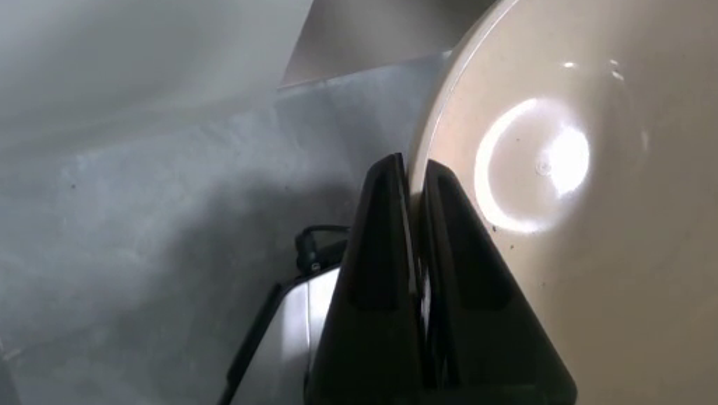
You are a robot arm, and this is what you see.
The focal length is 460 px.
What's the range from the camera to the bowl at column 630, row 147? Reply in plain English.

The depth of the bowl at column 630, row 147 is 15.8 centimetres.

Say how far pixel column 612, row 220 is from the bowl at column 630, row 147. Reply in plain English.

The distance from pixel column 612, row 220 to the bowl at column 630, row 147 is 2.7 centimetres.

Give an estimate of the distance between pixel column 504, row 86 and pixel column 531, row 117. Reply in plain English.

The actual distance between pixel column 504, row 86 and pixel column 531, row 117 is close to 1.9 centimetres.

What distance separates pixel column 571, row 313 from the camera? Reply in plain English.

From the look of it, pixel column 571, row 313 is 16.0 centimetres from the camera.

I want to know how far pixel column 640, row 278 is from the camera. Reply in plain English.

The camera is separated from pixel column 640, row 278 by 15.9 centimetres.

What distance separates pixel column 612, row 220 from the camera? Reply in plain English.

From the look of it, pixel column 612, row 220 is 16.2 centimetres from the camera.

